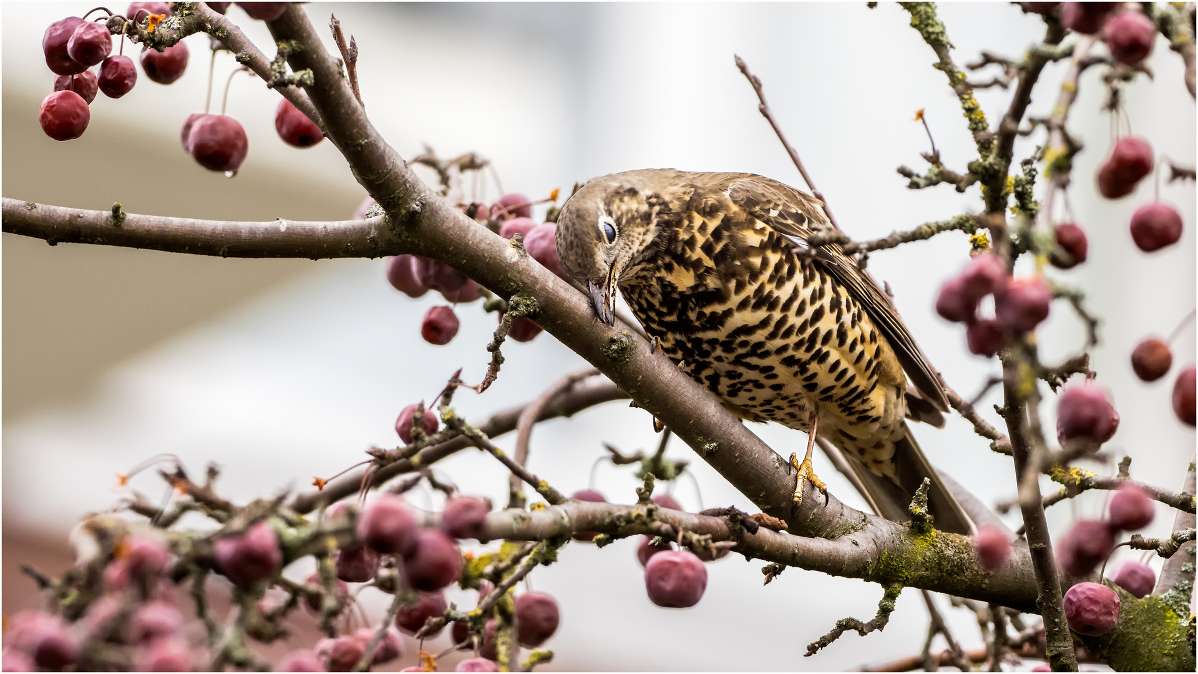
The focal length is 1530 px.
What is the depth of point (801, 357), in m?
0.669
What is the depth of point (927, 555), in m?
0.559
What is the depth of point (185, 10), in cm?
50.1
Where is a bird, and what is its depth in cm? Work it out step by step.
Location: (764, 321)
Edges: (592, 180), (973, 529)
Size in pixels = √((973 - 592)² + (529 - 180)²) = 517 px
Real size ≈ 22.8 cm
Distance = focal length · real size / size in pixels = 1530 · 22.8 / 517 = 67.5 cm
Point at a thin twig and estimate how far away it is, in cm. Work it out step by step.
Location: (782, 138)
Edges: (735, 57), (837, 228)
Size in pixels = √((837 - 735)² + (228 - 57)²) = 199 px
Real size ≈ 7.9 cm
Distance = focal length · real size / size in pixels = 1530 · 7.9 / 199 = 60.7 cm
